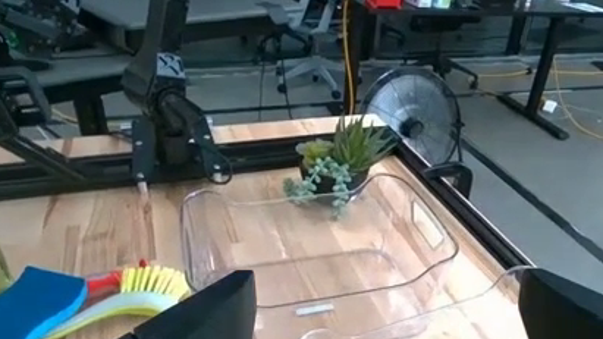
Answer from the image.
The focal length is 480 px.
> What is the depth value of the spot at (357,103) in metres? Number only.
2.752
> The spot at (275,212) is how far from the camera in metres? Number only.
0.671
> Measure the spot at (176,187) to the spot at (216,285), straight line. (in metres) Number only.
0.645
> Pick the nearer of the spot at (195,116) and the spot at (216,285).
spot at (216,285)
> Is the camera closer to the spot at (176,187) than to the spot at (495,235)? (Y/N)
N
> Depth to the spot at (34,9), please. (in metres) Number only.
0.535
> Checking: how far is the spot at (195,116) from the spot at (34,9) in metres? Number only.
0.247
